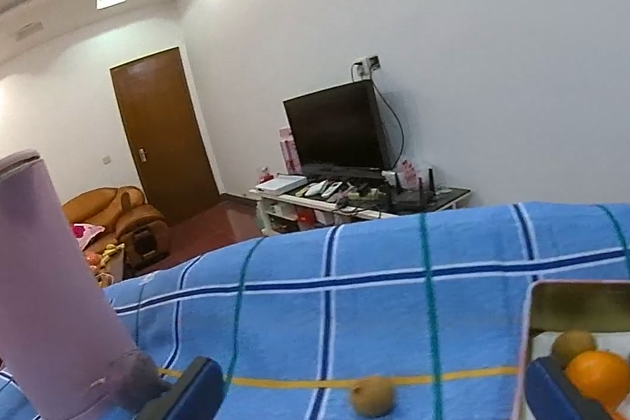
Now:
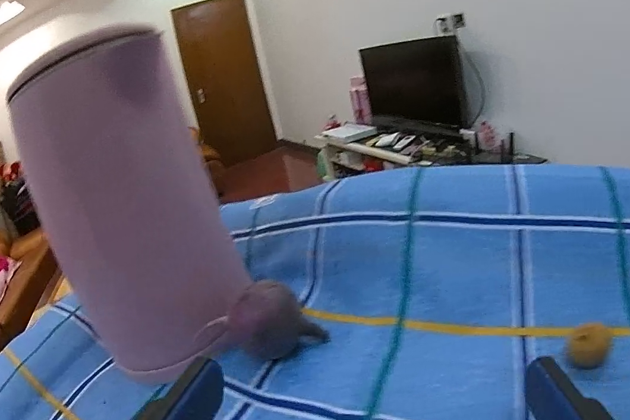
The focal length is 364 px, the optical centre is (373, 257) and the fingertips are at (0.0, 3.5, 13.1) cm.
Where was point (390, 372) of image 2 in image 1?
out of view
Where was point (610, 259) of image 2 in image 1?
[420, 307]
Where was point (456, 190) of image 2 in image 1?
[279, 258]
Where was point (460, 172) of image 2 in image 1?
[286, 241]
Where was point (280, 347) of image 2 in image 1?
[138, 402]
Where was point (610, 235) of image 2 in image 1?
[418, 285]
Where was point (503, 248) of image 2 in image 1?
[314, 309]
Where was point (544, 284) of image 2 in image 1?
[349, 339]
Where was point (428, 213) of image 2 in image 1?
[253, 283]
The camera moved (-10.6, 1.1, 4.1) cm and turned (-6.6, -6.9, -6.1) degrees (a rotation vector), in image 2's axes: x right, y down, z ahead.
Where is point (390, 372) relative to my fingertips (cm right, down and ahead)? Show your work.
In image 1: out of view, so can't triangulate
Depth by eye ≈ 20.2 cm
Right of the camera ≈ 1.0 cm
Down from the camera ≈ 6.6 cm
From the fingertips = (right, down, depth) − fingertips = (1.0, 6.6, 20.2) − (0.0, 3.5, 13.1) = (1.0, 3.1, 7.1) cm
Between the fingers? no
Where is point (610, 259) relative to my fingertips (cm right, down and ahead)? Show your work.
In image 1: (420, 307)
Lens distortion: too large to triangulate
Depth by eye ≈ 21.5 cm
Right of the camera ≈ 16.6 cm
Down from the camera ≈ 0.1 cm
From the fingertips = (right, down, depth) − fingertips = (16.6, 0.1, 21.5) − (0.0, 3.5, 13.1) = (16.6, -3.4, 8.4) cm
Between the fingers? no
